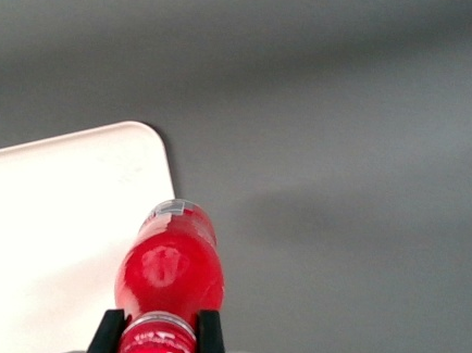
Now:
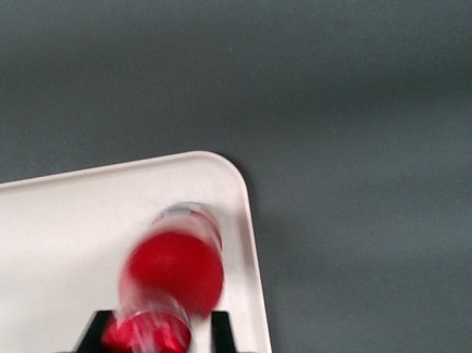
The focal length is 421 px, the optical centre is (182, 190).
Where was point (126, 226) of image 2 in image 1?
[83, 177]
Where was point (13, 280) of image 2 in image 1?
[5, 219]
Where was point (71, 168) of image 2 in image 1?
[41, 138]
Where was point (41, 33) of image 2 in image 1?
[14, 41]
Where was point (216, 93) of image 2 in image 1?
[141, 80]
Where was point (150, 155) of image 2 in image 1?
[97, 126]
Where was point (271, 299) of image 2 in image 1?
hidden
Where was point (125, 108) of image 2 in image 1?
[77, 93]
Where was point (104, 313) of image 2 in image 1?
on the gripper
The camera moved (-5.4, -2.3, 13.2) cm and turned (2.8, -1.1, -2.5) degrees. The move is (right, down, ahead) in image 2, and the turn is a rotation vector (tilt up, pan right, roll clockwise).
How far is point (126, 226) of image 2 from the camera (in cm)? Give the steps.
Match in image 1: (83, 177)
Lens distortion: small
Without the rotation = (83, 177) rotated by (-2.8, 1.1, 2.5) degrees = (92, 193)
Disparity in x = 92 - 126 = -34 px
Pixels from centre = 92 - 182 = -90 px
Depth = (focal length * move right - pixels from centre * move ahead) / disparity = (421 * (-5.4) - (-90) * 13.2) / (-34) = (-2273.4 - (-1188)) / (-34) = -1085.4 / (-34) = 31.9 cm
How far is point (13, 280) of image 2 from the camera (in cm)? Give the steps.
Match in image 1: (5, 219)
Lens distortion: small
Without the rotation = (5, 219) rotated by (-2.8, 1.1, 2.5) degrees = (12, 232)
Disparity in y = 232 - 280 = -48 px
Pixels from centre = 232 - 190 = 42 px
Depth = (focal length * move down - pixels from centre * move ahead) / disparity = (421 * (-2.3) - 42 * 13.2) / (-48) = (-968.3 - 554.4) / (-48) = -1522.7 / (-48) = 31.7 cm
